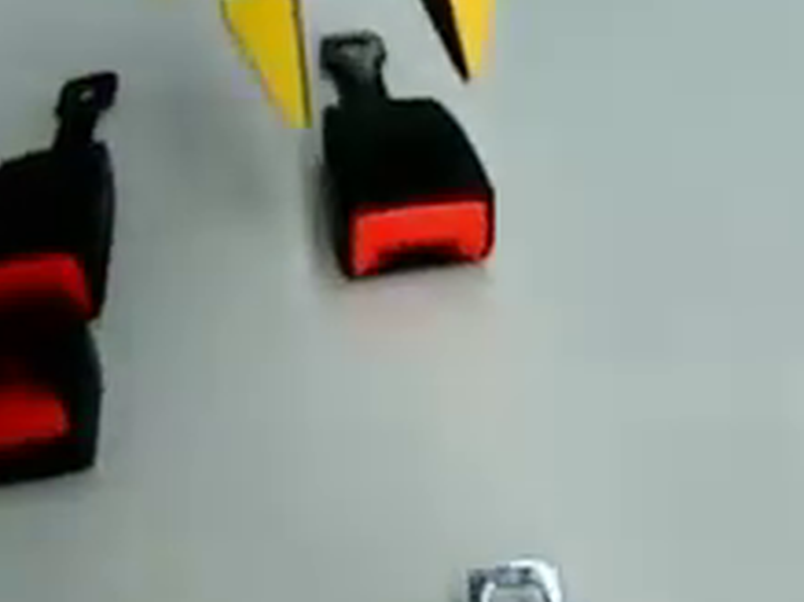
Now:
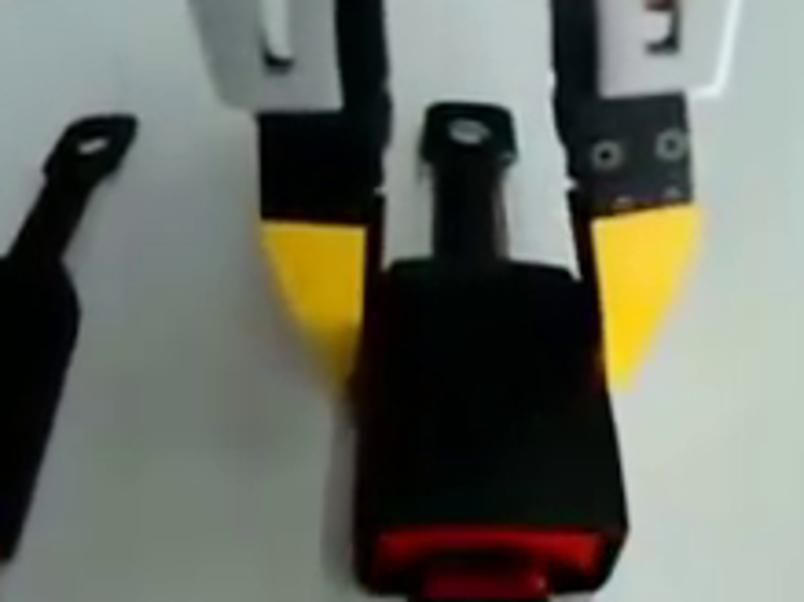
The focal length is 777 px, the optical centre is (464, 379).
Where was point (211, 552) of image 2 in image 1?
[235, 291]
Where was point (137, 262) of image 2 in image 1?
[141, 155]
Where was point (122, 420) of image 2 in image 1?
[156, 237]
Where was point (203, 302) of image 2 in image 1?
[195, 169]
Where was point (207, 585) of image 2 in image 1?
[236, 309]
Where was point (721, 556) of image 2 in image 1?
[563, 250]
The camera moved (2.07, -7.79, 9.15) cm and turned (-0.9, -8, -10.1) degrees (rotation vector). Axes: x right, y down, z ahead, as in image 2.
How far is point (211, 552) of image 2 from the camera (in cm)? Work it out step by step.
Same point in image 1: (235, 291)
Lens distortion: too large to triangulate
Estimated depth ~ 15.6 cm
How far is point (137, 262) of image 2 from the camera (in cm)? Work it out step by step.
Same point in image 1: (141, 155)
Lens distortion: too large to triangulate
Estimated depth ~ 20.1 cm
